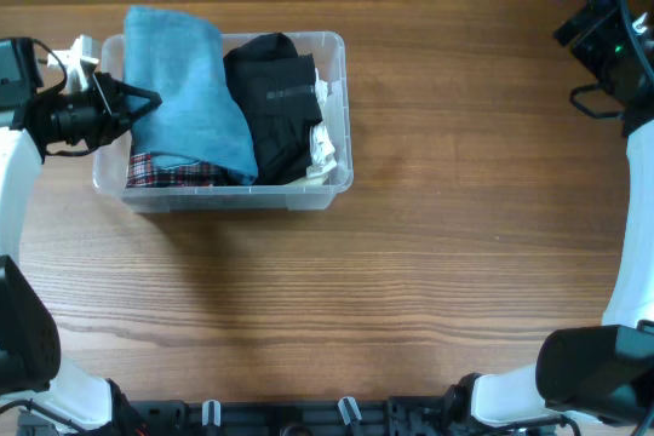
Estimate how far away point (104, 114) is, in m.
0.699
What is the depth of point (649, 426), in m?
0.456
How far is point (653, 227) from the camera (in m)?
0.431
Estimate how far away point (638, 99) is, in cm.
46.8
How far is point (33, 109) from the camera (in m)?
0.597
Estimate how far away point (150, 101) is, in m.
0.772
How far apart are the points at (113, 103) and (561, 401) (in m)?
0.596
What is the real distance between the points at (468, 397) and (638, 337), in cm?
32.7
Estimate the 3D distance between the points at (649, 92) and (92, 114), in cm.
59.1
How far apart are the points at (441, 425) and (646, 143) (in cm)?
45.0
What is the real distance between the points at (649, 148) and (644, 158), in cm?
0.9
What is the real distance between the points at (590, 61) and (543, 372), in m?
0.355
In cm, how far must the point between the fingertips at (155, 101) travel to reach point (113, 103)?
8.3
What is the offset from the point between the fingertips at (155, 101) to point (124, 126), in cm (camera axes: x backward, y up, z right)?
6.4, -4.7, -2.8
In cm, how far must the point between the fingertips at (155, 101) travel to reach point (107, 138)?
9.4
